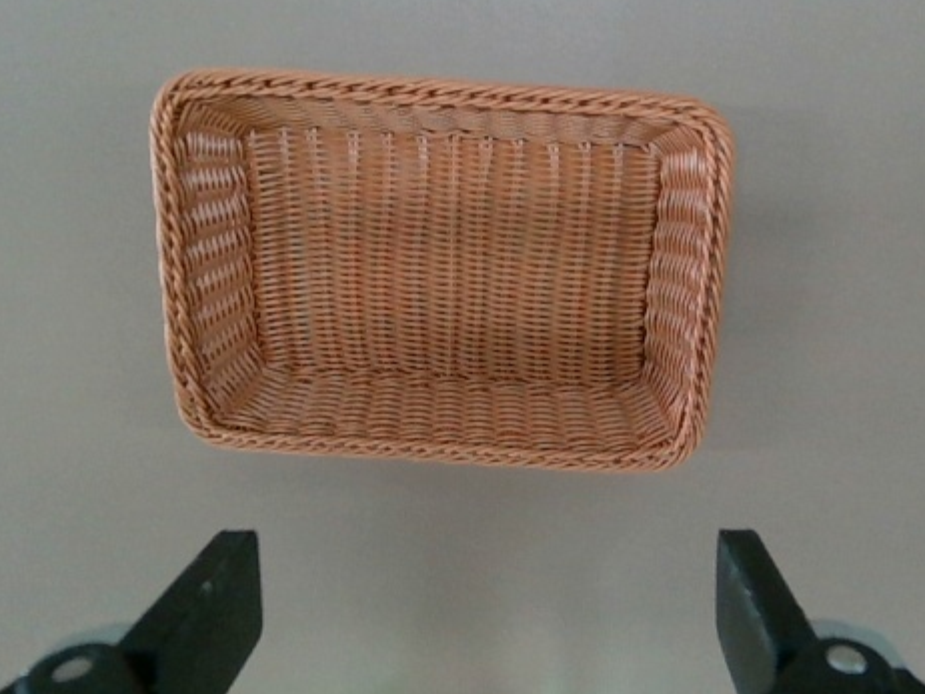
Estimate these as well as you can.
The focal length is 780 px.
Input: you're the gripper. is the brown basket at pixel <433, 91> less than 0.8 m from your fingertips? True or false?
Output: true
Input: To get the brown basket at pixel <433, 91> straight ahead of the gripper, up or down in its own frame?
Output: up
